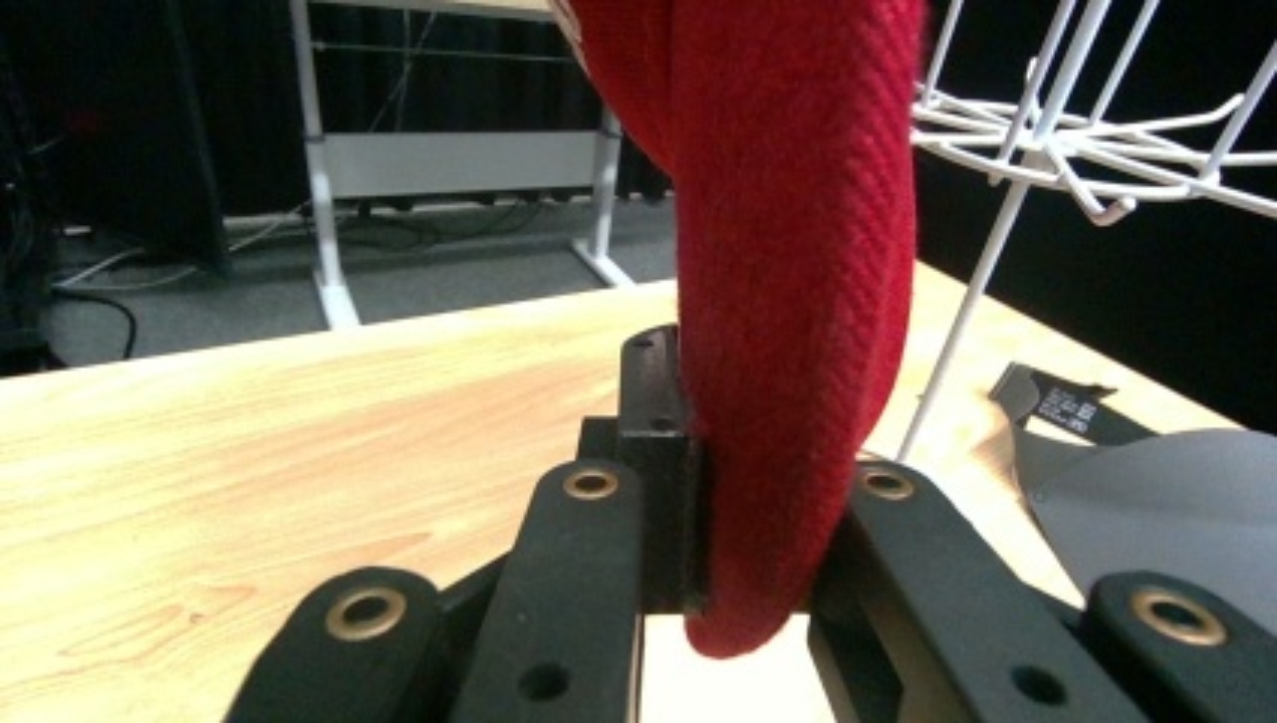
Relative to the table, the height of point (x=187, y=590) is 0.0 centimeters.
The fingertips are 17.3 centimeters off the table.
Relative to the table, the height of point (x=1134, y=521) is 2.5 centimeters.
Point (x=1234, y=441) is 7.0 centimeters above the table.
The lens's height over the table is 23.7 centimeters.
